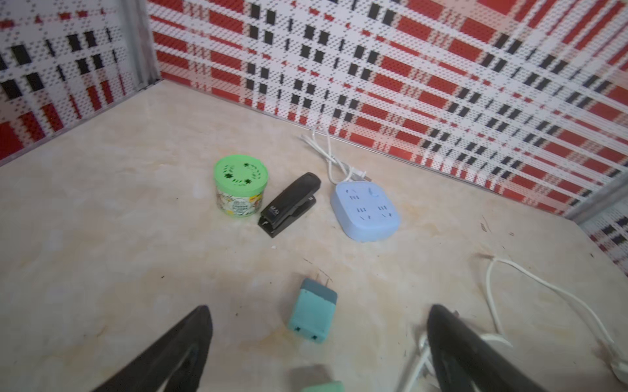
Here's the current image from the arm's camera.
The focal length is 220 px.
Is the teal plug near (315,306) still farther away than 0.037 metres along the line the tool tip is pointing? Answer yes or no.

Yes.

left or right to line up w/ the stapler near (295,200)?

Left.

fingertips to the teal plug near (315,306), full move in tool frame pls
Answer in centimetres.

0.2 centimetres left; 11.1 centimetres down; 9.2 centimetres forward.

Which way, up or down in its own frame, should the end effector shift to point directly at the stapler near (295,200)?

Down.

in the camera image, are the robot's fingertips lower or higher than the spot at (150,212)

Lower.

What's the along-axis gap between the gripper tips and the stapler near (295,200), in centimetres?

Around 20.1 centimetres.

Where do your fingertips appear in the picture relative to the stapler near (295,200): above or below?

Below.

